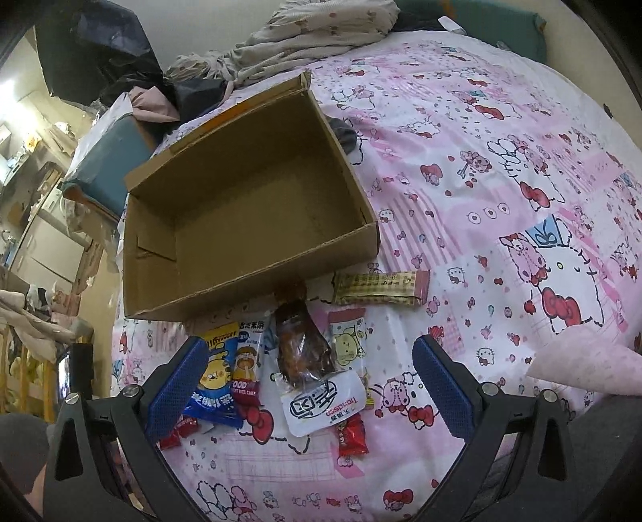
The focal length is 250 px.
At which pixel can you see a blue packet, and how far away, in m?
(212, 381), 0.211 m

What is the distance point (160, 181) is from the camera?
0.277 meters

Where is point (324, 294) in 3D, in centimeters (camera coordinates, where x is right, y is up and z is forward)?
(1.4, -2.9, 26.0)

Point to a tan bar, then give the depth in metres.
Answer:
[381, 287], 0.224 metres

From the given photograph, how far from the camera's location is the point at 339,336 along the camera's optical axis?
0.730ft

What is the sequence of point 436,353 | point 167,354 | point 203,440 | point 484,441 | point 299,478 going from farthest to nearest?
point 167,354
point 203,440
point 299,478
point 436,353
point 484,441

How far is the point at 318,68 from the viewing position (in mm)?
602

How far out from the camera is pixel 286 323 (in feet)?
0.751

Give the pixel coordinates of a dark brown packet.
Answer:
[301,349]

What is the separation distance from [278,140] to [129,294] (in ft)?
0.869

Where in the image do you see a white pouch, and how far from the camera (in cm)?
(321,401), 18.3 cm

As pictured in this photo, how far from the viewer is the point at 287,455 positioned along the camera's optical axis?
0.599ft

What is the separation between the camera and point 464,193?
9.25 inches

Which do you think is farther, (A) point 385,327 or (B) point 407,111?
(B) point 407,111

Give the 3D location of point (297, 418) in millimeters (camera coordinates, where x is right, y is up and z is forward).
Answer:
(-11, -125, 177)

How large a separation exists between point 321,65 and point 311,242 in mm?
710

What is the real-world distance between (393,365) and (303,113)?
28.4 cm

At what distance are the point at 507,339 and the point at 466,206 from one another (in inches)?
5.76

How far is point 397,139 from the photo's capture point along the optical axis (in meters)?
0.308

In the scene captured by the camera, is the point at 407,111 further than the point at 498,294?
Yes

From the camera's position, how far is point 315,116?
0.836 feet
